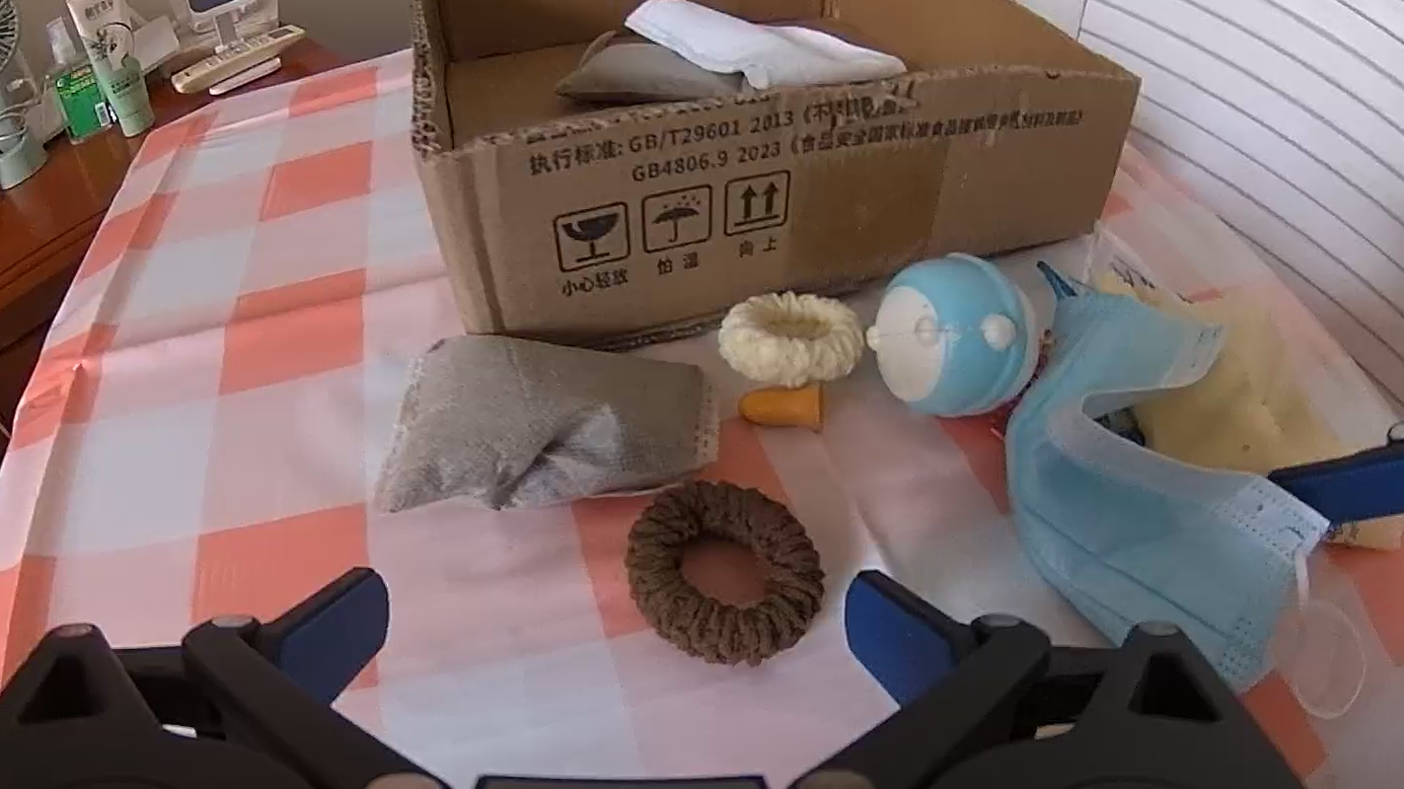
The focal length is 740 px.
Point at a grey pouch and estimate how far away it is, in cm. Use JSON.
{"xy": [544, 428], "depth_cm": 17.4}
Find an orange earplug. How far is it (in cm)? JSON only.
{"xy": [783, 408], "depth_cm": 19.6}
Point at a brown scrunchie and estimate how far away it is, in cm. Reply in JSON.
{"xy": [724, 574], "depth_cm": 16.7}
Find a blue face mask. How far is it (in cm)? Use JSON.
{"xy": [1132, 490], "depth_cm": 14.6}
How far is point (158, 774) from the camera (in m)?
0.054
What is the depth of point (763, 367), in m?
0.193
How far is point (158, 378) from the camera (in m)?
0.227
